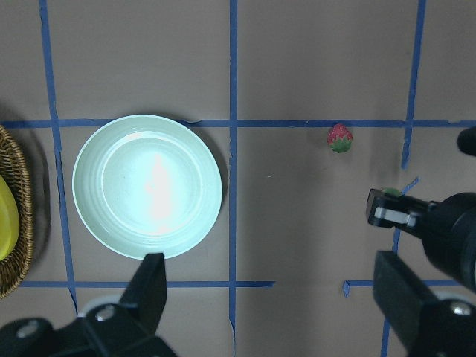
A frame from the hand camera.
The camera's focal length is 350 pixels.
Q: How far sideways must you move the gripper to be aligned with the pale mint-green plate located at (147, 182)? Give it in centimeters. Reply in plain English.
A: Lining my fingers up with the pale mint-green plate located at (147, 182) takes a sideways move of 14.9 centimeters left.
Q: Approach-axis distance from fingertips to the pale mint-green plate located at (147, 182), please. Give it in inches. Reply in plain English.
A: To be level with the pale mint-green plate located at (147, 182), the gripper must still advance 12.1 inches.
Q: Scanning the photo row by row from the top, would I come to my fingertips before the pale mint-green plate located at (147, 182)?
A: No.
